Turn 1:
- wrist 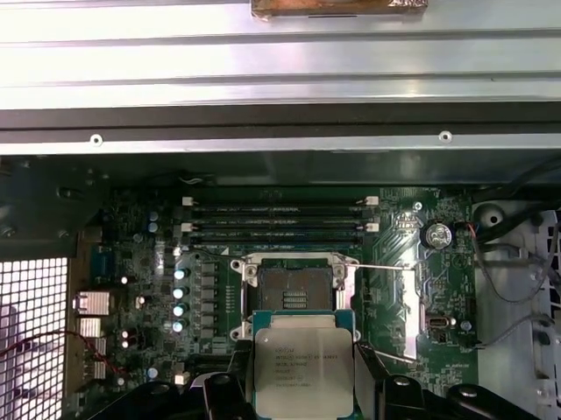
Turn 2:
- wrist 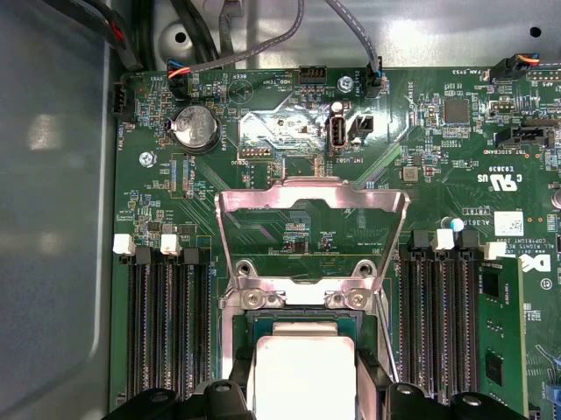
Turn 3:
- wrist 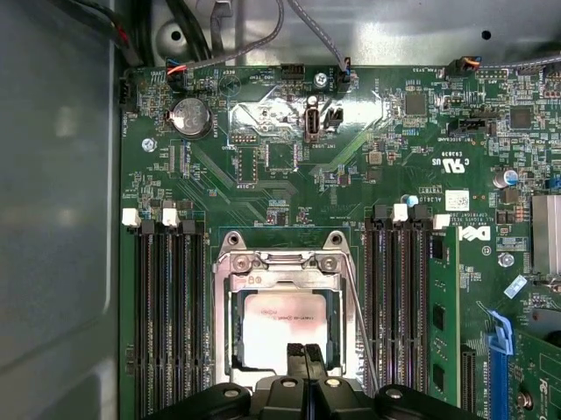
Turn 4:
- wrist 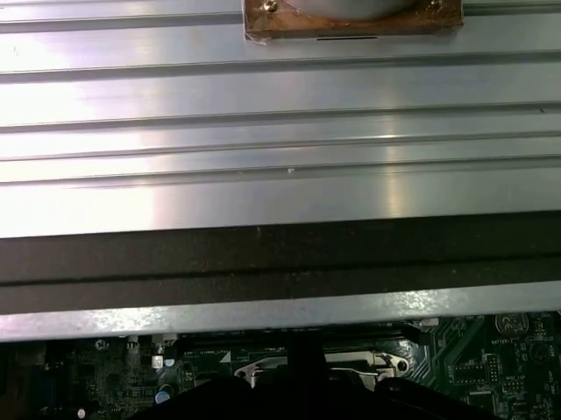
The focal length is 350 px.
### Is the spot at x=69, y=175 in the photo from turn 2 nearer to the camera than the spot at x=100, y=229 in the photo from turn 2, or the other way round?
The spot at x=69, y=175 in the photo from turn 2.

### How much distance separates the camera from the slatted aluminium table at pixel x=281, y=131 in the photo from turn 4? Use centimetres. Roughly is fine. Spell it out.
Twenty-five centimetres.

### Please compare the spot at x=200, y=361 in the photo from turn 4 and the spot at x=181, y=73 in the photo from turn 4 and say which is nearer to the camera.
The spot at x=200, y=361 in the photo from turn 4.

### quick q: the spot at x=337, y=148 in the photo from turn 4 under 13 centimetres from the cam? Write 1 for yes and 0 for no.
0

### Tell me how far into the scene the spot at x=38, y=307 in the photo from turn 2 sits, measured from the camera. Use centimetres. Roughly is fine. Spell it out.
Twelve centimetres.

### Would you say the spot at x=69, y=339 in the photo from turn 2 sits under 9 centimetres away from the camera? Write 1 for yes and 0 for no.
0

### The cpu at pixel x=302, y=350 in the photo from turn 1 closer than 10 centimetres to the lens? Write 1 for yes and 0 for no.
0

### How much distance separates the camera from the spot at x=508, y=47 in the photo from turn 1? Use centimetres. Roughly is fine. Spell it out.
Thirty centimetres.

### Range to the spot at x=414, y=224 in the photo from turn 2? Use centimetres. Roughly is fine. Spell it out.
Sixteen centimetres.

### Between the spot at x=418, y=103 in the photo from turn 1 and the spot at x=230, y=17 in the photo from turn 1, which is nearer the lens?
The spot at x=418, y=103 in the photo from turn 1.

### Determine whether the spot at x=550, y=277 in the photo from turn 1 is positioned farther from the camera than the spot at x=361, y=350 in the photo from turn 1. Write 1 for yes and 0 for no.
1

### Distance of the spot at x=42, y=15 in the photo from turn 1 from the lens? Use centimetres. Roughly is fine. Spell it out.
Thirty-three centimetres.

